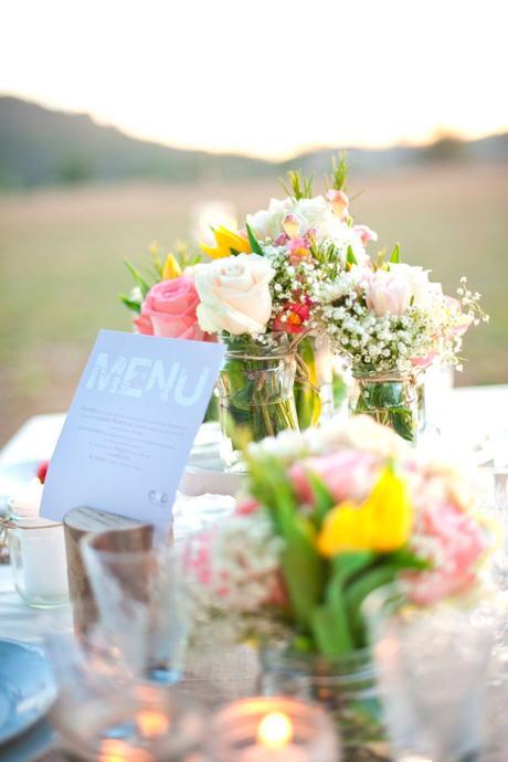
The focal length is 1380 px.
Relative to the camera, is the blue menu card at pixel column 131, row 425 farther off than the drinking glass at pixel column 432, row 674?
Yes.
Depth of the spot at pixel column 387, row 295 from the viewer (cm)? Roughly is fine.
133
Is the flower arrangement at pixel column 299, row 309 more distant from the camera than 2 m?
No.
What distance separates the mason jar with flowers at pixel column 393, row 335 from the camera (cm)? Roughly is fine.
132
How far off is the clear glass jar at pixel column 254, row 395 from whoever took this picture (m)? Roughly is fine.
1.41
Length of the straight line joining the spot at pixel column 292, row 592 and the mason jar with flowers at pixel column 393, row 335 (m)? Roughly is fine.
0.42
